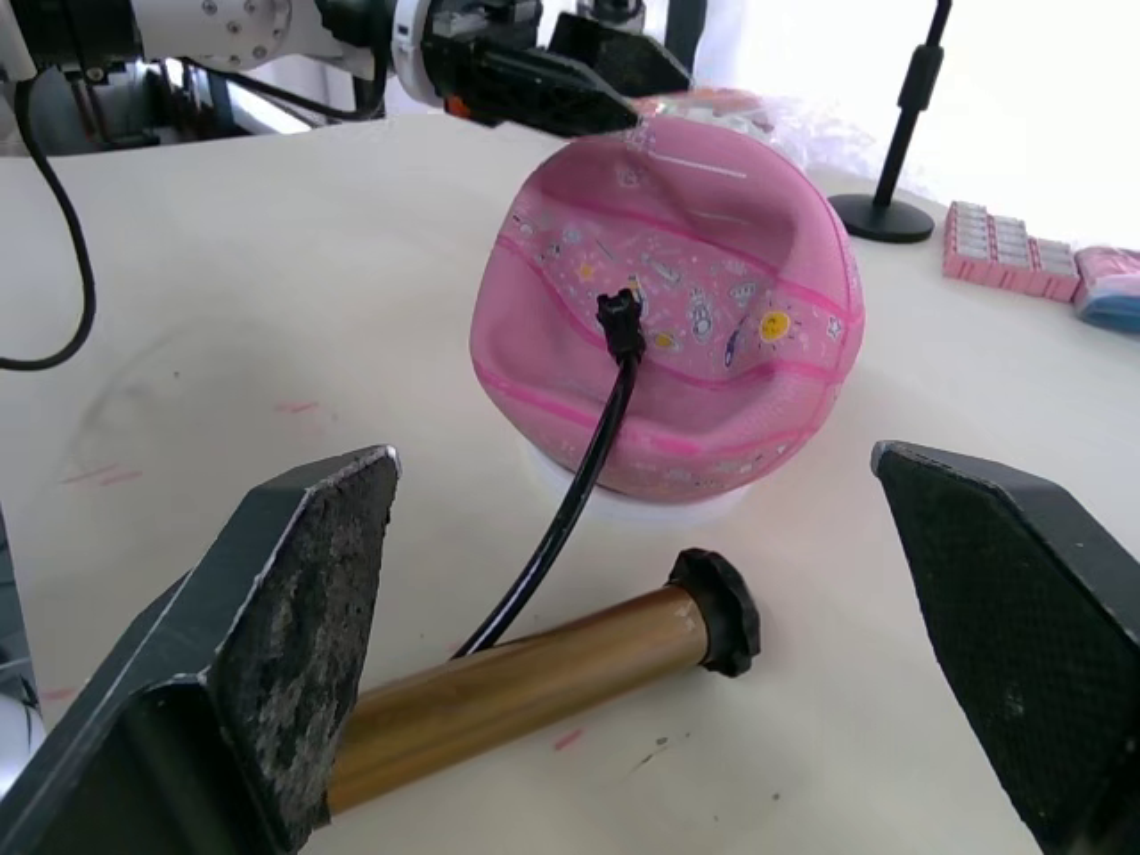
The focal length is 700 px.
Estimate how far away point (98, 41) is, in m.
0.285
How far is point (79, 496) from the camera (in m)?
0.312
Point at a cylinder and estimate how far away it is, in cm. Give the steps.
Pixel: (424, 722)
Edges: (489, 648), (525, 733)
Apparent size = √((525 − 489)² + (733 − 648)²) = 92 px
Actual size ≈ 2.8 cm
Distance = focal length × actual size ÷ apparent size = 700 × 2.8 ÷ 92 = 21.3 cm
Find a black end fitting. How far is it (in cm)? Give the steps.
Pixel: (709, 579)
Edges: (693, 549), (744, 672)
Apparent size = √((744 − 693)² + (672 − 549)²) = 133 px
Actual size ≈ 4.5 cm
Distance = focal length × actual size ÷ apparent size = 700 × 4.5 ÷ 133 = 23.7 cm
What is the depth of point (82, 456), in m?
0.333
